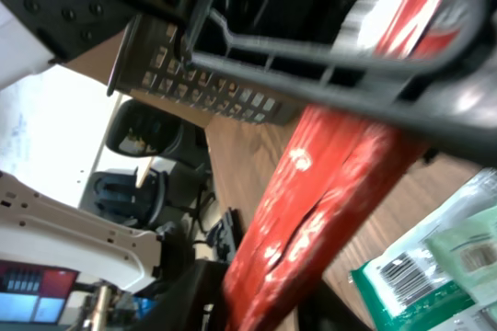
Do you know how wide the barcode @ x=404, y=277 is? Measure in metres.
0.029 metres wide.
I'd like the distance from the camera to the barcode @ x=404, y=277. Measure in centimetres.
I'd estimate 25.1 centimetres.
